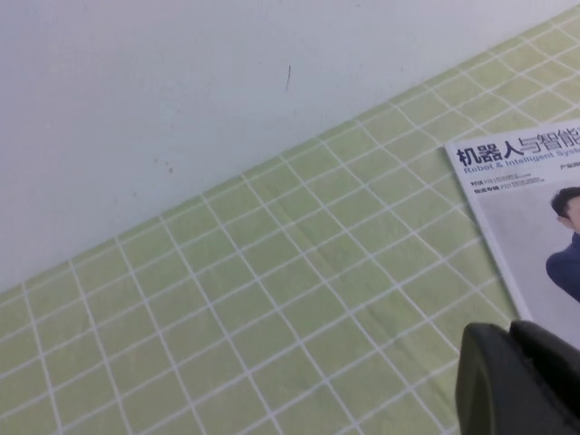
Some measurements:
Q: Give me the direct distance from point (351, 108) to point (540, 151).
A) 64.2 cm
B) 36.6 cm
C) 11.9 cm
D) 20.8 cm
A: D
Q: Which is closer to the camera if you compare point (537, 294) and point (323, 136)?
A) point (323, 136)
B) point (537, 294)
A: B
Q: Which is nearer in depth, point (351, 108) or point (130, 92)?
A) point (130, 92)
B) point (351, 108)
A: A
